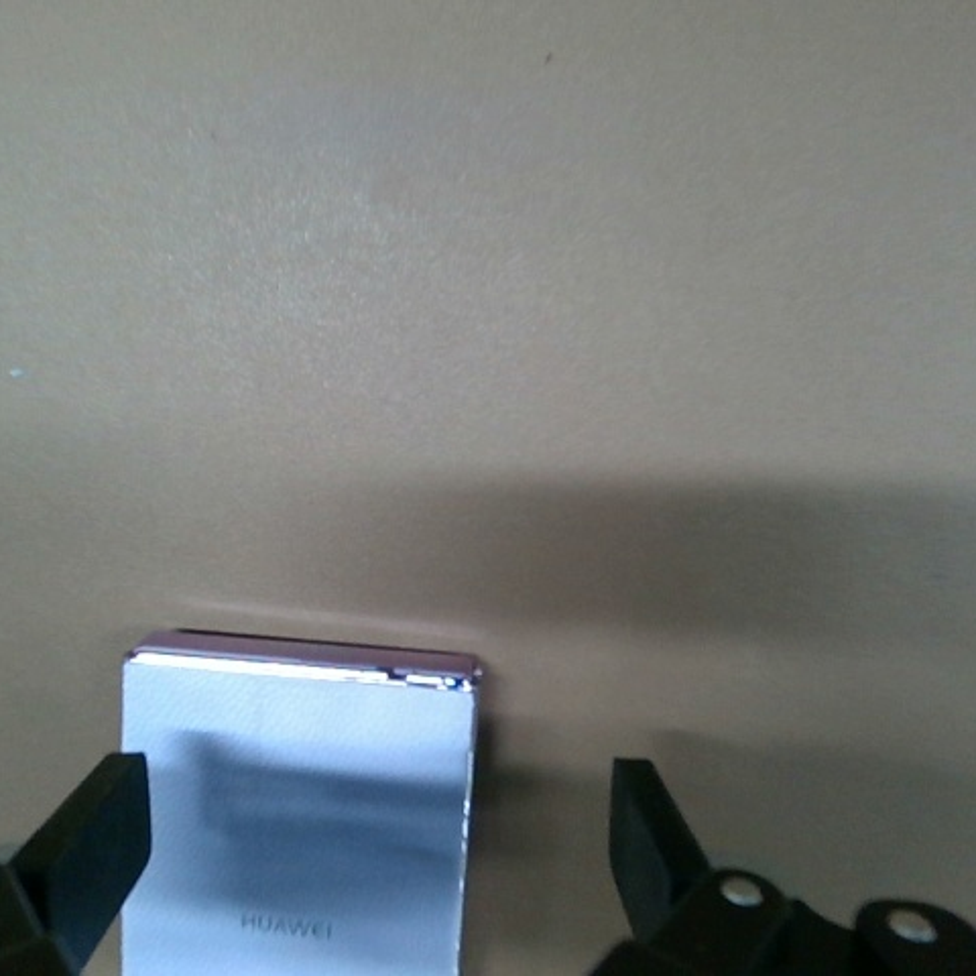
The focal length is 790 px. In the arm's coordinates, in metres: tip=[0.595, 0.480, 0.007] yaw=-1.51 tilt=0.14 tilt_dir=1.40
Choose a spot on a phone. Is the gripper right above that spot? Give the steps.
Phone: pixel (303, 804)
Where the gripper would land: (388, 777)
Gap right in the image ~ -0.017 m
Gap up in the image ~ -0.004 m
Image right, in the arm's axes = (cos(yaw), sin(yaw)) = (cos(-1.51), sin(-1.51)) = (0.061, -0.998)
Image up, in the arm's axes = (-sin(yaw), cos(yaw)) = (0.998, 0.061)
Move = gap right * image right + gap up * image up = -0.017 * (0.061, -0.998) + (-0.004) * (0.998, 0.061) = (-0.005, 0.017) m
New position = tip + move = (0.595, 0.480) + (-0.005, 0.017) = (0.590, 0.497) m
Length of the move = sqrt((-0.005)**2 + 0.017**2) = 0.018 m
Lined up (within 0.02 m)? 0.018 < 0.02, so yes
